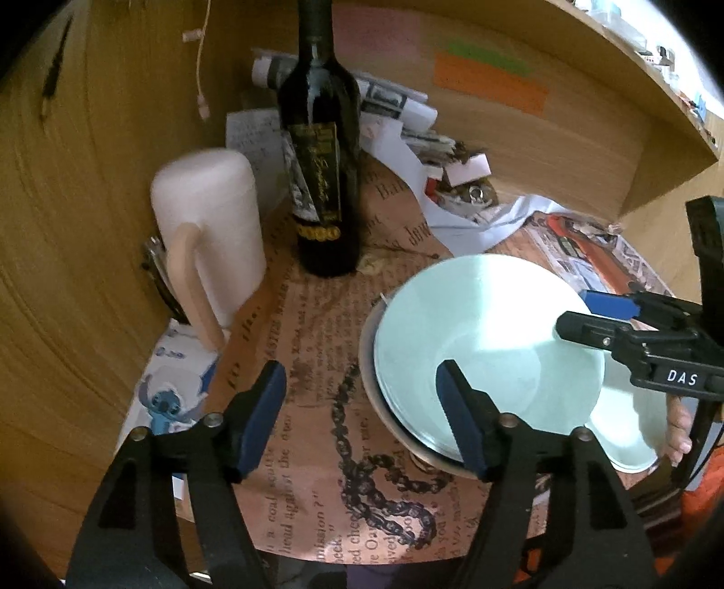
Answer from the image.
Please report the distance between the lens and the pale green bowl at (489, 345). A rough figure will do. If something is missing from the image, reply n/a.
About 180 mm from the camera.
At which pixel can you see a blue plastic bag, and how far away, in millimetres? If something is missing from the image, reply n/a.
n/a
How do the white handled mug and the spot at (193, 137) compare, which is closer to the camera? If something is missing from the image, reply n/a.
The white handled mug is in front.
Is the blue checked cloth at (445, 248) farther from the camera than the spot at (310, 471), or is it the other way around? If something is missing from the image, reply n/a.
n/a
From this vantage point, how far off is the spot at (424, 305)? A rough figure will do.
It's about 182 mm away.
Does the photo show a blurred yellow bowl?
no
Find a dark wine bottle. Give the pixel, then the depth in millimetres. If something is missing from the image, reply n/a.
(324, 181), 222 mm
